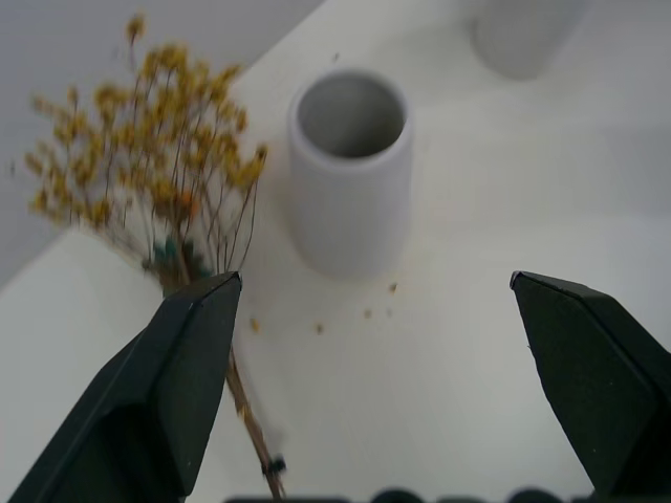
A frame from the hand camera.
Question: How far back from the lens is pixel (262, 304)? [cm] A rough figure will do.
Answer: About 30 centimetres.

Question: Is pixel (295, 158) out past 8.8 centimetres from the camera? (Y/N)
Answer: Y

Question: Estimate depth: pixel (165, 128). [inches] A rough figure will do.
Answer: Depth: 11 inches.

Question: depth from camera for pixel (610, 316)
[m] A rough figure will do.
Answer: That's 0.07 metres.

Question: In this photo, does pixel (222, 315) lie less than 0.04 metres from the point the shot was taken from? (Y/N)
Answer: N

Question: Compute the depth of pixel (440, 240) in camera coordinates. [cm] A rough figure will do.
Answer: Roughly 31 centimetres.

